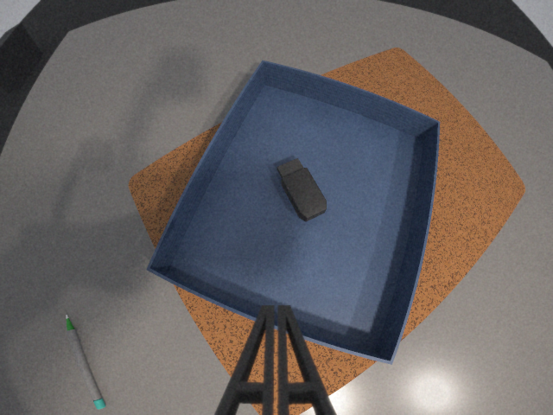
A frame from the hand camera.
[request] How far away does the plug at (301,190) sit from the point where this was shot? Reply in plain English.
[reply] The depth is 8.6 inches.
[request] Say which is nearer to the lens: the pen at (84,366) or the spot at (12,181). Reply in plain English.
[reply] The pen at (84,366) is closer.
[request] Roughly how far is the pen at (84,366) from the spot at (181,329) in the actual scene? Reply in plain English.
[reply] About 4.4 inches apart.
